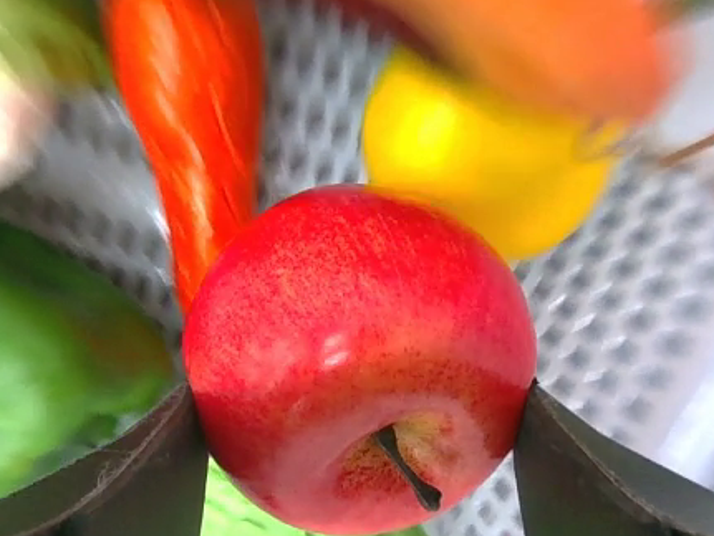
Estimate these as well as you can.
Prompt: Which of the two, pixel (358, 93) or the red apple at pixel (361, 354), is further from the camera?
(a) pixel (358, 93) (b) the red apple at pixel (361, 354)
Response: a

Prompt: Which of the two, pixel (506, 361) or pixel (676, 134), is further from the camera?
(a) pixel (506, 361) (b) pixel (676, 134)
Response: b

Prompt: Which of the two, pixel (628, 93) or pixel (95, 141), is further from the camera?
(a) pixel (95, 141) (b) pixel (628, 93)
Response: a

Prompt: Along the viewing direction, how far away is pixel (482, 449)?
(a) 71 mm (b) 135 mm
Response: b

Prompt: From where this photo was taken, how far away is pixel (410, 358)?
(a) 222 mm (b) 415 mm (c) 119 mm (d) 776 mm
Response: c

